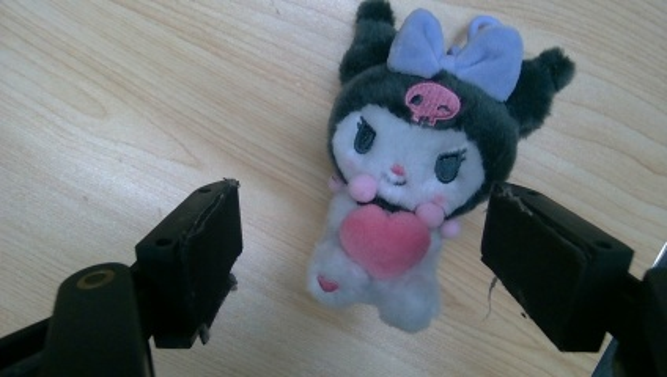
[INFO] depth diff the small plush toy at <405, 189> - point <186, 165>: -4.0 centimeters
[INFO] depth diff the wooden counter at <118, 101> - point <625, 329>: 9.3 centimeters
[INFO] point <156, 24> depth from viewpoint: 15.5 centimeters
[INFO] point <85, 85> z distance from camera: 15.5 centimeters
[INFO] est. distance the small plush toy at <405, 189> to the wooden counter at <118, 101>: 13.5 centimeters
